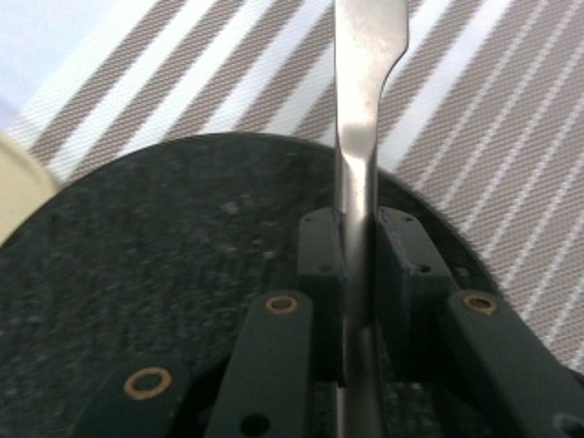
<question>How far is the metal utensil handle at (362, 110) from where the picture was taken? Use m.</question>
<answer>0.107 m</answer>
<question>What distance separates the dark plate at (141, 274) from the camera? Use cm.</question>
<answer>15.0 cm</answer>
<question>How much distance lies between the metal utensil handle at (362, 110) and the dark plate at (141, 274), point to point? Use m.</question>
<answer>0.099 m</answer>
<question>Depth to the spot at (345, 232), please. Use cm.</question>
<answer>10.3 cm</answer>
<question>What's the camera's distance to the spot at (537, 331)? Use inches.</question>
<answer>6.0 in</answer>
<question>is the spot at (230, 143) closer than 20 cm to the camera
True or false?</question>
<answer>true</answer>
